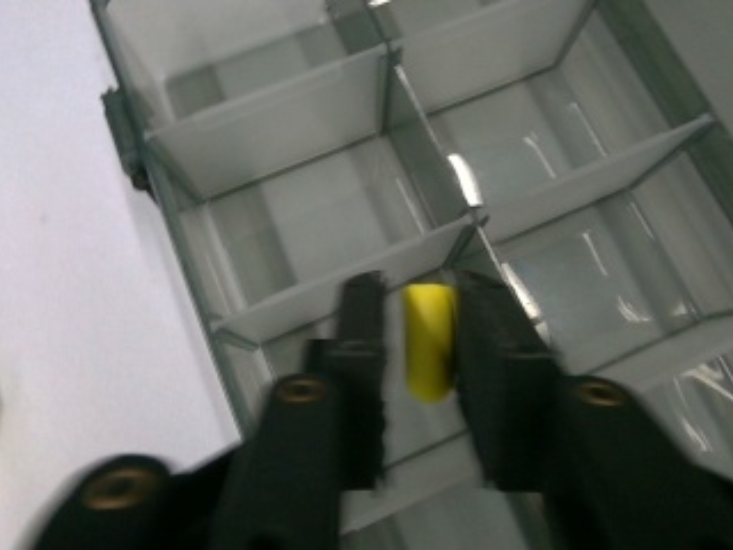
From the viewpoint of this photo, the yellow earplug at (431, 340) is 0.091 metres away.
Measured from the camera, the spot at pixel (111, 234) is 0.155 metres away.
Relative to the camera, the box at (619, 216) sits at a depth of 0.155 metres.
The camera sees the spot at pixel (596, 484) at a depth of 0.052 metres.
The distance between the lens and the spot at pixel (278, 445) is 0.056 metres.
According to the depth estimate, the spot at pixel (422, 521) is 0.136 metres from the camera.
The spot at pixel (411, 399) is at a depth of 0.142 metres.
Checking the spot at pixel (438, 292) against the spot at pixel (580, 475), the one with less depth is the spot at pixel (580, 475).
